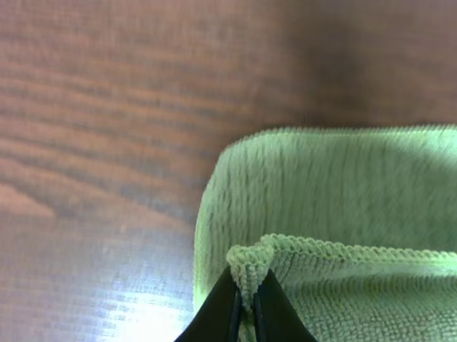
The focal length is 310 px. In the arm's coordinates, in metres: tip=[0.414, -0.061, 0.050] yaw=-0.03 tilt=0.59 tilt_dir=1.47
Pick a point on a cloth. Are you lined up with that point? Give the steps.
Cloth: at (407, 191)
Where the gripper would land: (237, 255)
Offset right in the image: about 0.086 m
Offset up in the image: about 0.033 m
Image right, in the arm's axes = (cos(yaw), sin(yaw)) = (cos(-0.03), sin(-0.03)) = (1.000, -0.030)
Image up, in the arm's axes = (-sin(yaw), cos(yaw)) = (0.030, 1.000)
Move = offset right * image right + offset up * image up = 0.086 * (1.000, -0.030) + 0.033 * (0.030, 1.000) = (0.087, 0.030) m
Target = tip + move = (0.414, -0.061) + (0.087, 0.030) = (0.501, -0.031) m
Distance to move = sqrt(0.087^2 + 0.030^2) = 0.092 m
Lined up (within 0.02 m)? 0.092 >= 0.02, so no
